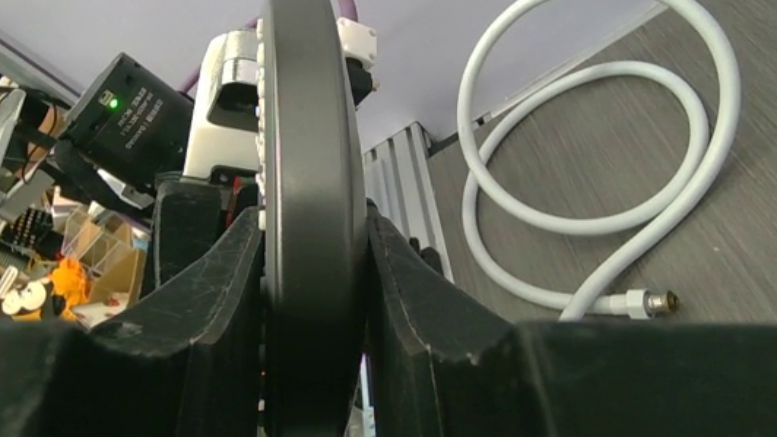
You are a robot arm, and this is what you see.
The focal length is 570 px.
**How far apart sideways are the gripper tips and the white shower hose at pixel (663, 212), and in what direction? (in inches) Tell me briefly.**
10.7 inches to the right.

**Would moving the gripper 5 inches in its pointing direction leave it still before the white shower hose at pixel (663, 212)? (yes/no)**
yes

